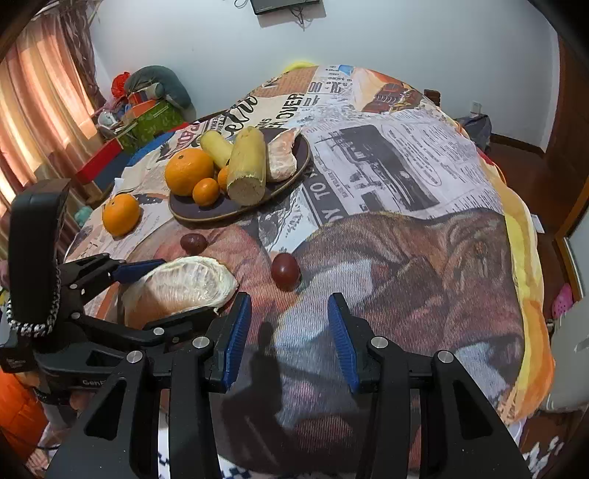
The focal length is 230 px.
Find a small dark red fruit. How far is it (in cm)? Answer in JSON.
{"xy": [285, 272], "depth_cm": 15.5}
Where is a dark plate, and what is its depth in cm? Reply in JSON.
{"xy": [183, 206], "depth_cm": 26.0}
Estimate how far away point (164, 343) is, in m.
0.108
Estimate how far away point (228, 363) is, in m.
0.070
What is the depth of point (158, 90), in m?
1.175
